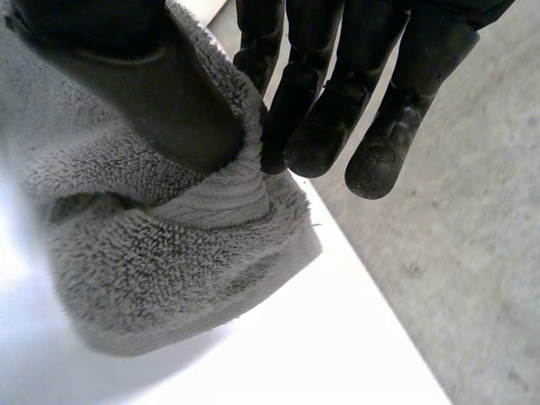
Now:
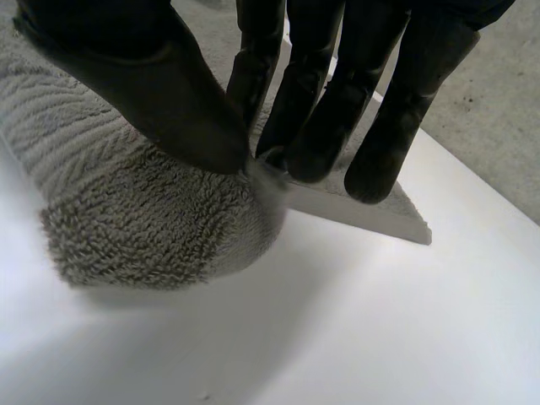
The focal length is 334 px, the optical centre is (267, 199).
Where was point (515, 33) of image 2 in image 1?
[459, 230]
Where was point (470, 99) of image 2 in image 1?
[415, 269]
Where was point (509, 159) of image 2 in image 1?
[436, 331]
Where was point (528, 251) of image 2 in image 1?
out of view
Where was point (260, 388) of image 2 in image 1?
out of view
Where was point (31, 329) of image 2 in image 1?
out of view
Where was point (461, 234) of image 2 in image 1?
out of view
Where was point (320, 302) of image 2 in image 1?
out of view
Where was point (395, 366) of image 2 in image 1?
out of view
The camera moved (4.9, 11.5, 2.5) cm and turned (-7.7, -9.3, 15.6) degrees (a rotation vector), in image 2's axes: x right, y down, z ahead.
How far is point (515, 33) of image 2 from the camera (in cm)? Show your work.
Match in image 1: (459, 230)
Lens distortion: small
Without the rotation = (459, 230) rotated by (7.7, 9.3, -15.6) degrees = (536, 119)
Disparity in y = 119 − 33 = 86 px
Pixels from centre = 119 − 199 = -80 px
Depth = (focal length × move down − pixels from centre × move ahead) / disparity = (334 × 11.5 − (-80) × 2.5) / 86 = (3841 − (-200)) / 86 = 4041 / 86 = 47.0 cm
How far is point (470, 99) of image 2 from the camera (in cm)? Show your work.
Match in image 1: (415, 269)
Lens distortion: small
Without the rotation = (415, 269) rotated by (7.7, 9.3, -15.6) degrees = (492, 175)
Disparity in y = 175 − 99 = 76 px
Pixels from centre = 175 − 199 = -24 px
Depth = (focal length × move down − pixels from centre × move ahead) / disparity = (334 × 11.5 − (-24) × 2.5) / 76 = (3841 − (-60)) / 76 = 3901 / 76 = 51.3 cm
